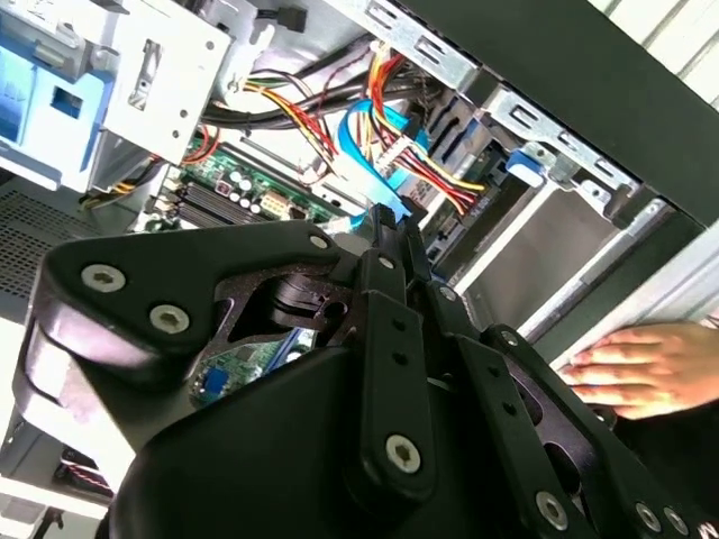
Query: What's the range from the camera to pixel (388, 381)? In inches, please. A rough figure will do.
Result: Around 3 inches.
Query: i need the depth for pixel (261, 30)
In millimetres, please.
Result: Pixel (261, 30) sits about 260 millimetres away.
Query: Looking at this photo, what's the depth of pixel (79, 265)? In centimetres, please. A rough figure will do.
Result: That's 7 centimetres.
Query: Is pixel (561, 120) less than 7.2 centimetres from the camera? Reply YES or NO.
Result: NO.
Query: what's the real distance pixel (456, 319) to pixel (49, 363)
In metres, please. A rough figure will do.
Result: approx 0.09 metres
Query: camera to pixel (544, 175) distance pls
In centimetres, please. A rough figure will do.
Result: 20 centimetres.
